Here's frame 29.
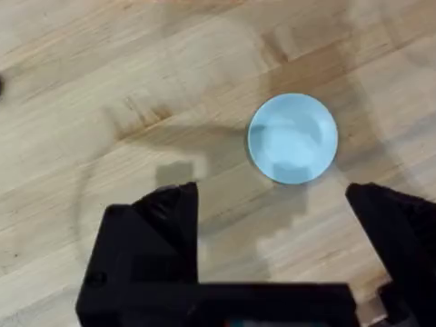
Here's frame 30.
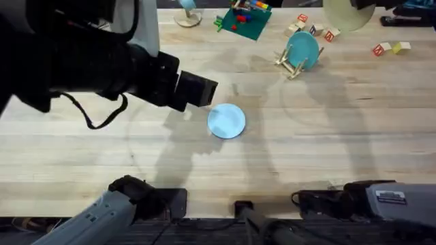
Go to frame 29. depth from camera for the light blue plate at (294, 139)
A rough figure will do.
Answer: 17 inches
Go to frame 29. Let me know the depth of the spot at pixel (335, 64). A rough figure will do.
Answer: 17 inches
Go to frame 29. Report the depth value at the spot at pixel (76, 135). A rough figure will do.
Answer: 16 inches
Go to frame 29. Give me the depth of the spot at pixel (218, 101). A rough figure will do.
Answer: 17 inches
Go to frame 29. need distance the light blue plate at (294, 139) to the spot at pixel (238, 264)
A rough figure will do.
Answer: 7 inches
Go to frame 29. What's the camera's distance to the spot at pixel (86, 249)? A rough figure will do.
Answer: 16 inches
